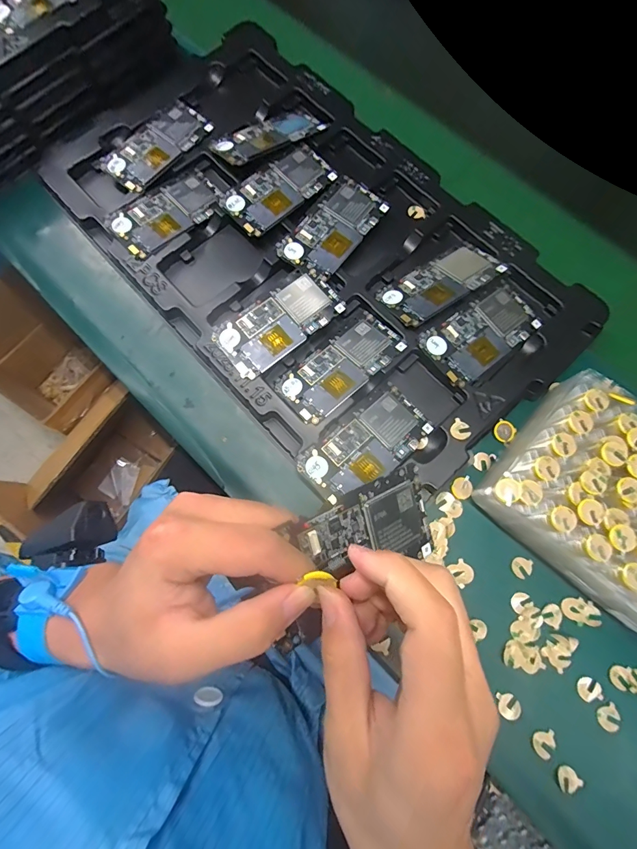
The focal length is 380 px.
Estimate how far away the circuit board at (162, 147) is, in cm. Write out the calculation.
Endpoints: (115, 183), (197, 112)
Actual size ≈ 12.4 cm
Apparent size = √((197 − 115)² + (183 − 112)²) = 108 px
Distance from the camera = focal length × actual size / apparent size = 380 × 12.4 / 108 = 43.6 cm
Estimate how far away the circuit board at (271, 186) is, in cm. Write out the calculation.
Endpoints: (234, 221), (319, 156)
Actual size ≈ 11.8 cm
Apparent size = √((319 − 234)² + (221 − 156)²) = 107 px
Distance from the camera = focal length × actual size / apparent size = 380 × 11.8 / 107 = 41.9 cm
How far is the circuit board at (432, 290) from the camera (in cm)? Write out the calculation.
Endpoints: (393, 313), (488, 254)
Actual size ≈ 11.5 cm
Apparent size = √((488 − 393)² + (313 − 254)²) = 112 px
Distance from the camera = focal length × actual size / apparent size = 380 × 11.5 / 112 = 39.0 cm
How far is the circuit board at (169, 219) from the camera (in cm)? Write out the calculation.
Endpoints: (121, 242), (221, 178)
Actual size ≈ 13.0 cm
Apparent size = √((221 − 121)² + (242 − 178)²) = 119 px
Distance from the camera = focal length × actual size / apparent size = 380 × 13.0 / 119 = 41.5 cm
